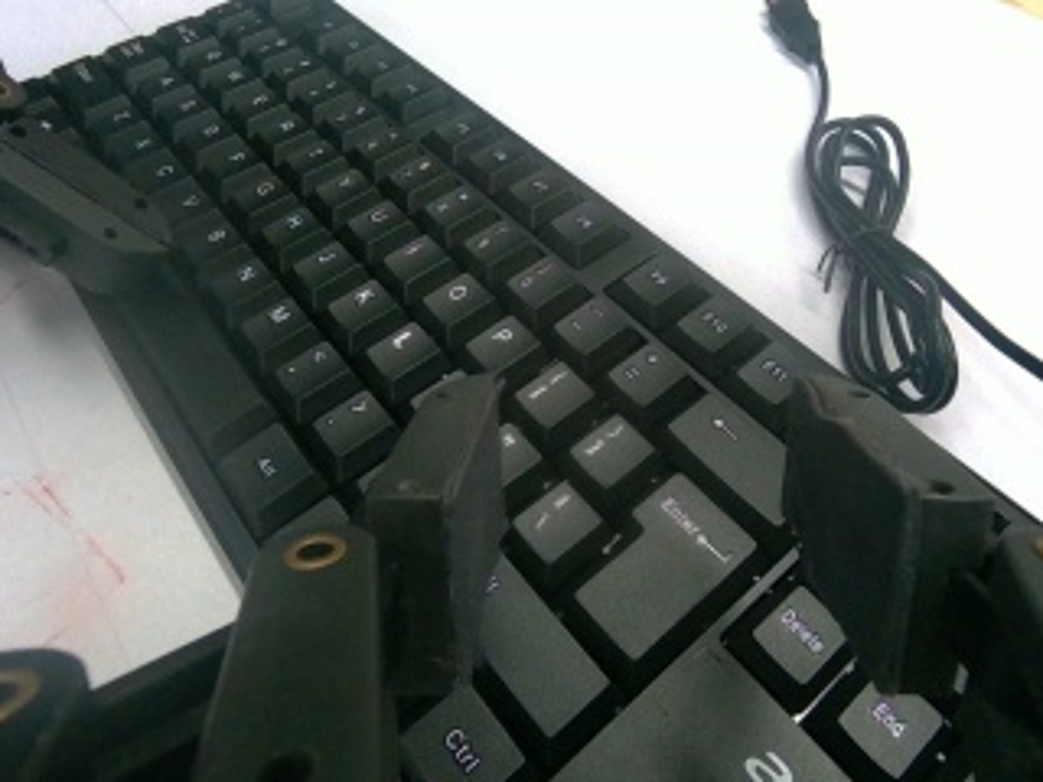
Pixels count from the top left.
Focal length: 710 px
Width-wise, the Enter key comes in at 1.6 cm.
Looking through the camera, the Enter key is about 13.7 cm away.
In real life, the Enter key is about 3.2 cm long.
